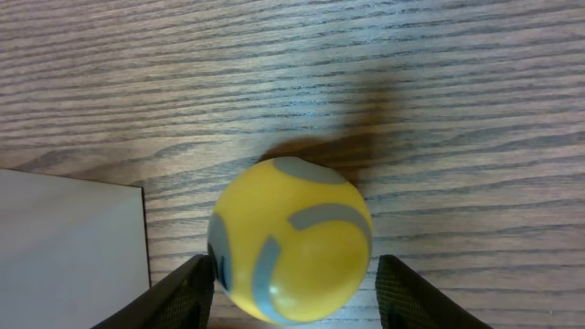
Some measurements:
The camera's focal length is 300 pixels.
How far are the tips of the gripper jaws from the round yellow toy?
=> 0.016m.
